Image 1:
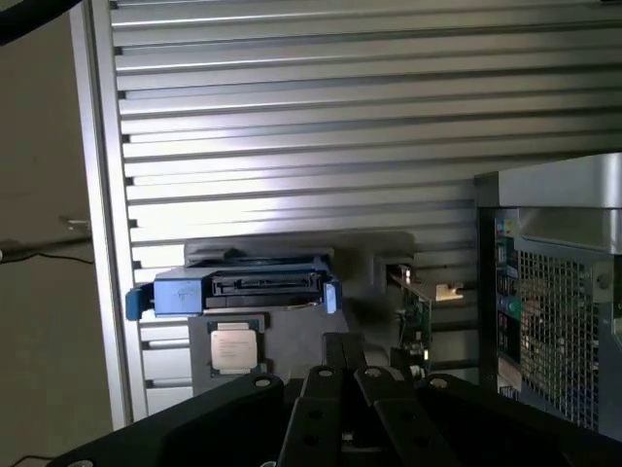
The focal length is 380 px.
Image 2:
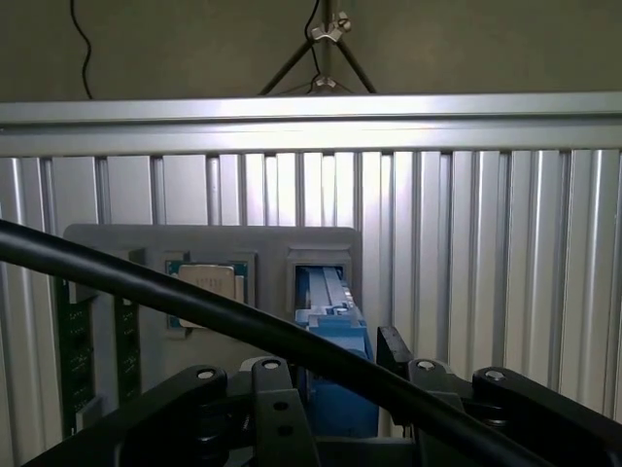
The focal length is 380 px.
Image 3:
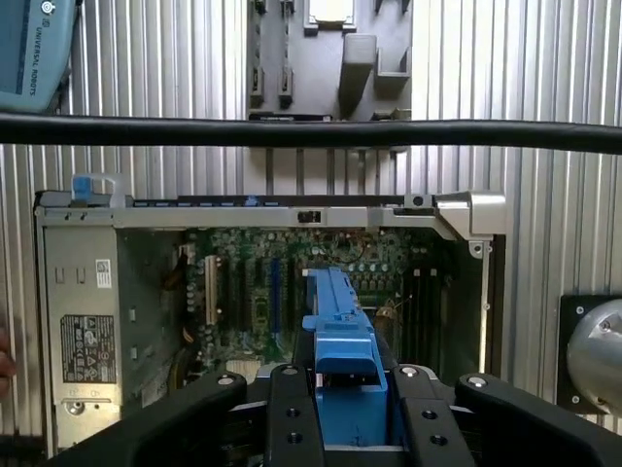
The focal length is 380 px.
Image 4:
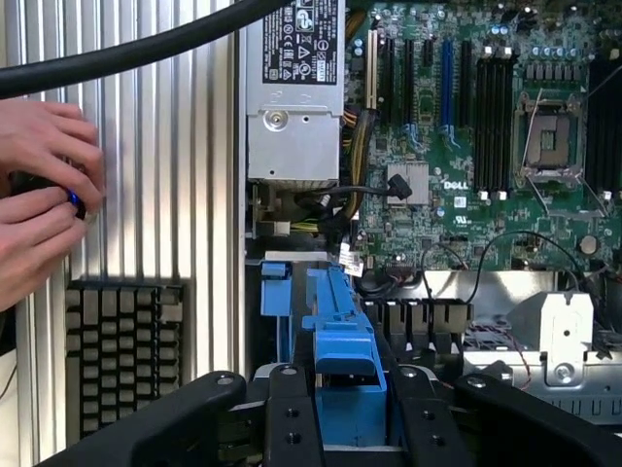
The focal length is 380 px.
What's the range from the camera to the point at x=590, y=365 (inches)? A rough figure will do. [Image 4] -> approximately 14 inches
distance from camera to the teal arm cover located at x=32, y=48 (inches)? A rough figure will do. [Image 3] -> approximately 18 inches
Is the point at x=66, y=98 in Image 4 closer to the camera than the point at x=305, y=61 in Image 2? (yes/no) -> yes
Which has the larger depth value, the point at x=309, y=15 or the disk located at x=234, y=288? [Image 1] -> the point at x=309, y=15
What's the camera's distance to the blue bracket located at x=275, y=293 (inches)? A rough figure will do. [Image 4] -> approximately 11 inches
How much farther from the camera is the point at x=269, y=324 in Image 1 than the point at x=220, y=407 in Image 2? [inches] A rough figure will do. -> 11 inches
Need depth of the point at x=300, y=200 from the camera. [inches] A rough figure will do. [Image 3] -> approximately 19 inches
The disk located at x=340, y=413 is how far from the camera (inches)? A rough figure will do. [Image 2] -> approximately 4 inches
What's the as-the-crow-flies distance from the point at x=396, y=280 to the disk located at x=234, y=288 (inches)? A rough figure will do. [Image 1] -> approximately 6 inches
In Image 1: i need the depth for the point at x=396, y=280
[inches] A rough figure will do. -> approximately 13 inches
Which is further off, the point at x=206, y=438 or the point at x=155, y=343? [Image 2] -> the point at x=155, y=343
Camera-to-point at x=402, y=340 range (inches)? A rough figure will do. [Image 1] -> approximately 13 inches
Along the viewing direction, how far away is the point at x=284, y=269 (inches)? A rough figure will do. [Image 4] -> approximately 11 inches
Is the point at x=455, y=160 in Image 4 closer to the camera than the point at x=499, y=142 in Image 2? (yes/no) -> no
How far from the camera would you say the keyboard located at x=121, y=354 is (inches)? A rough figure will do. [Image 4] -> approximately 16 inches
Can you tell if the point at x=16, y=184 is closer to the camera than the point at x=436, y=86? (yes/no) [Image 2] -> yes
